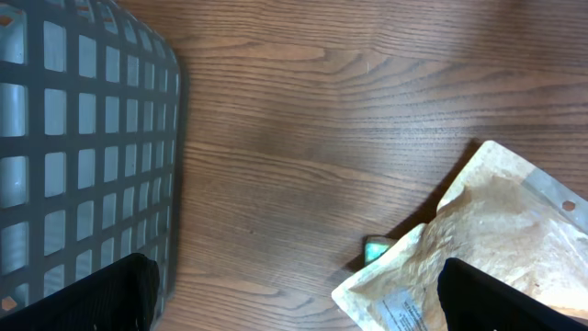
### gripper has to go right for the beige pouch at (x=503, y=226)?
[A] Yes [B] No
A

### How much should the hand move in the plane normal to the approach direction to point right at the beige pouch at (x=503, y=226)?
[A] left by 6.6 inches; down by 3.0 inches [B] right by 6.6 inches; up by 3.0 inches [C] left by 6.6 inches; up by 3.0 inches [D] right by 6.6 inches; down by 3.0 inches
D

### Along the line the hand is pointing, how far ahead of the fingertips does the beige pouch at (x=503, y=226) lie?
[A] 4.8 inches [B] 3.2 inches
A

